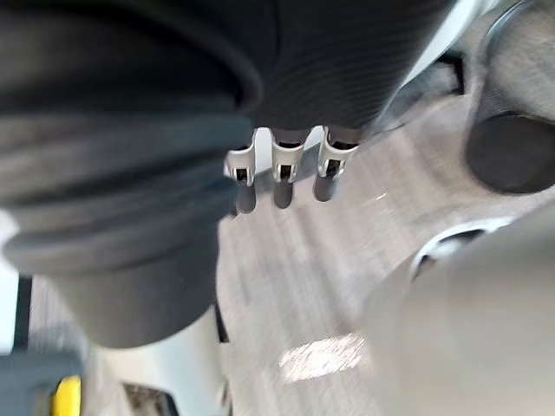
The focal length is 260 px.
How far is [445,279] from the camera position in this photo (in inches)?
6.84

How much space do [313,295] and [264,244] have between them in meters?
0.174

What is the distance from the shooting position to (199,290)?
66 mm

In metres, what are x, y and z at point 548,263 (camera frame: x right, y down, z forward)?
(0.129, 0.021, 0.119)

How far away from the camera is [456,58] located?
0.523 m

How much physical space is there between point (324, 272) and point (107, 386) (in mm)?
709

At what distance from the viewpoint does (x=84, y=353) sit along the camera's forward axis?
0.798m

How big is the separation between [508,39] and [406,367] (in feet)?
2.332

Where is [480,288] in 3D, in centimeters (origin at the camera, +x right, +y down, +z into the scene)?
(11.9, 3.9, 14.6)

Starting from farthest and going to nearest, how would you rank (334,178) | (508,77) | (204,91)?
(508,77) > (334,178) > (204,91)

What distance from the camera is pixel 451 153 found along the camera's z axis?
1.728 ft

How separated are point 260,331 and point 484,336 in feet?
1.714

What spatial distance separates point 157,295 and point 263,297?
23.22 inches

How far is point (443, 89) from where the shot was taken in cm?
56.6

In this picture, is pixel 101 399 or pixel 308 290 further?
pixel 101 399

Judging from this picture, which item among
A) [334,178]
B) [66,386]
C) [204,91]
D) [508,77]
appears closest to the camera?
[204,91]

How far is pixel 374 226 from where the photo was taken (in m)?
0.554

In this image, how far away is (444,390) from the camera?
17.0cm

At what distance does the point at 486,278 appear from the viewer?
0.144 metres

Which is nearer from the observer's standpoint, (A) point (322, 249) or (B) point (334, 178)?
(B) point (334, 178)

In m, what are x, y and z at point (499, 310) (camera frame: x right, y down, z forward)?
(0.119, 0.048, 0.134)

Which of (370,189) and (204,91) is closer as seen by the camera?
(204,91)

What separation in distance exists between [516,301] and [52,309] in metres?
1.205
